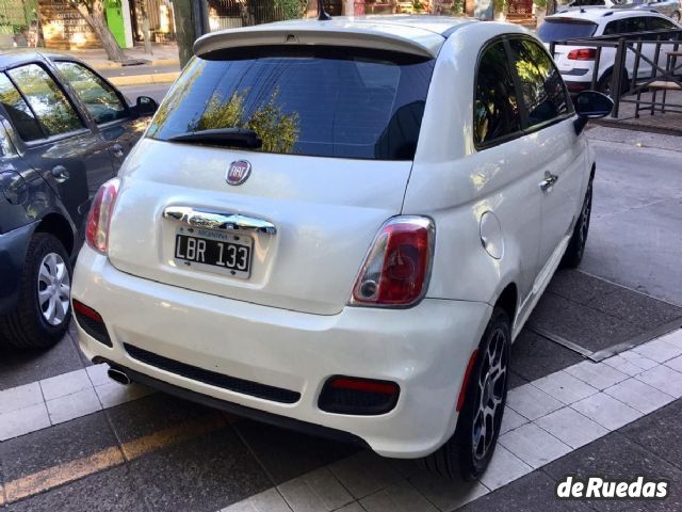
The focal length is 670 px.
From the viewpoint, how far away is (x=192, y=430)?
3.08 metres

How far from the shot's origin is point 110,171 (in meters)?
4.81

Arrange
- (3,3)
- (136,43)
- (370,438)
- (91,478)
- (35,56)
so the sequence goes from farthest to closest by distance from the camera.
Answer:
(136,43) → (3,3) → (35,56) → (91,478) → (370,438)

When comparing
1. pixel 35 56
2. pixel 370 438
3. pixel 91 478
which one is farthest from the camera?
pixel 35 56

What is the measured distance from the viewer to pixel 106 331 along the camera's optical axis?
2721 millimetres

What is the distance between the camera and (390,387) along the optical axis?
7.37ft

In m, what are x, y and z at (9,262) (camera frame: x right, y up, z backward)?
(-1.73, -0.04, -3.49)

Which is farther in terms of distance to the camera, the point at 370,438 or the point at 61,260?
the point at 61,260

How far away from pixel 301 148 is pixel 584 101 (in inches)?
105

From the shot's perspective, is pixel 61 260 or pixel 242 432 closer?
pixel 242 432

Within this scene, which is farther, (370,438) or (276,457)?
(276,457)

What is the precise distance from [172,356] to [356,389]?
0.76 meters

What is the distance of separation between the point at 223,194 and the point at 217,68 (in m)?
0.77

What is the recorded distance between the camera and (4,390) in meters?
3.47

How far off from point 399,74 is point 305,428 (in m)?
1.39

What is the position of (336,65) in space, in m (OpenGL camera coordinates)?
(-0.02, 0.77, -2.69)

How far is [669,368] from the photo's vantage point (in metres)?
3.67

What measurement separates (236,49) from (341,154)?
86 centimetres

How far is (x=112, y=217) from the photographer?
2.73 metres

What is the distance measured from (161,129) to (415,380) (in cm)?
161

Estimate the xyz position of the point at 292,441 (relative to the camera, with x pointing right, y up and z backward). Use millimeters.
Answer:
(-217, -827, -2994)

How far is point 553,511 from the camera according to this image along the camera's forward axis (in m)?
2.61

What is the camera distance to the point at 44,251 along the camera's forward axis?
3834 mm
